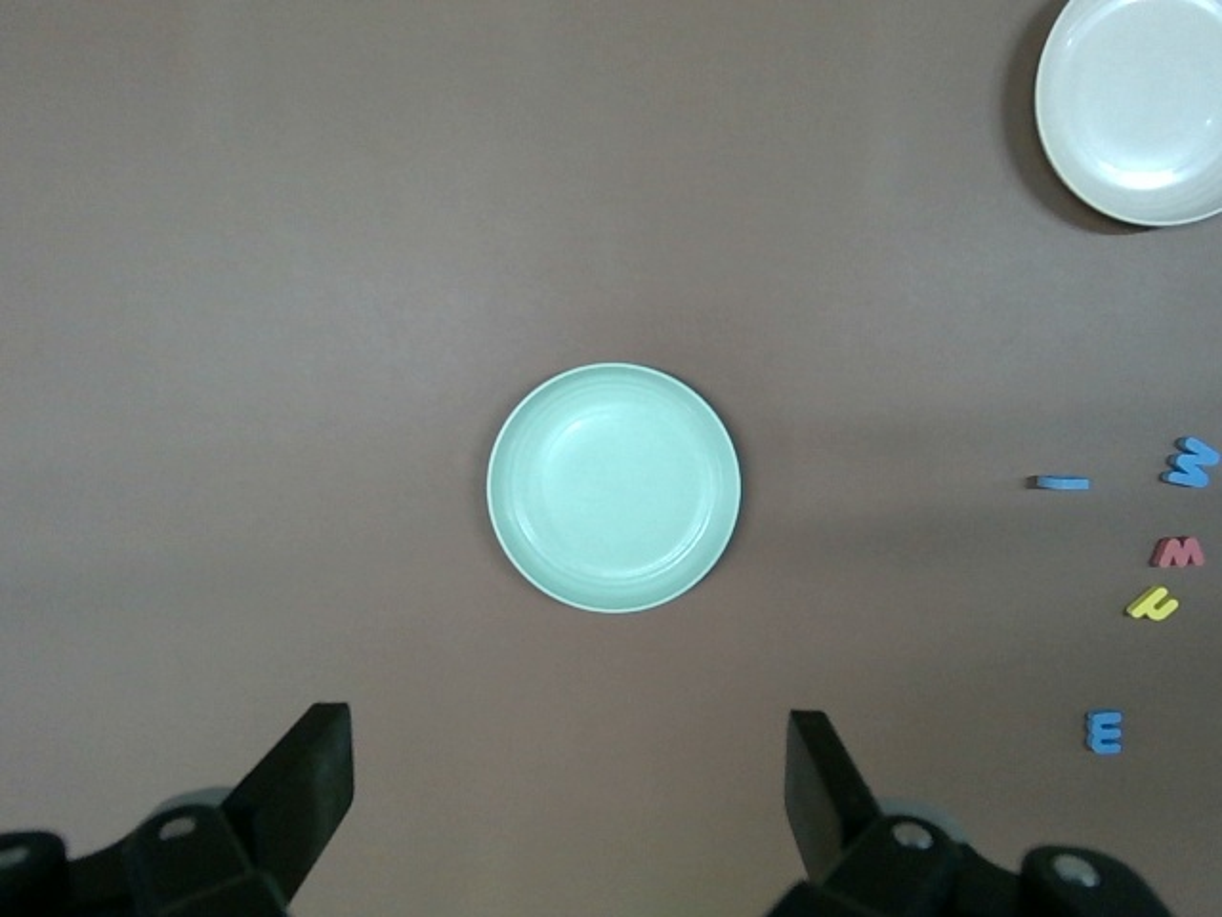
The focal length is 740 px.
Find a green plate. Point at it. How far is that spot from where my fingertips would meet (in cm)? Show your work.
Where the fingertips would meet: at (570, 746), depth ≈ 16.4 cm
Green plate: at (613, 488), depth ≈ 60.7 cm
Ahead = object depth − fingertip depth = 60.7 − 16.4 = 44.3 cm
Right of the fingertips ≈ 0.8 cm
Down from the fingertips ≈ -4.5 cm
Distance = √(ahead² + right² + down²) = √(44.3² + 0.8² + (-4.5)²) = 44.5 cm
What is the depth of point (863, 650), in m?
0.626
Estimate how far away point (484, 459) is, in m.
0.610
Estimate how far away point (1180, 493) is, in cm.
60.5
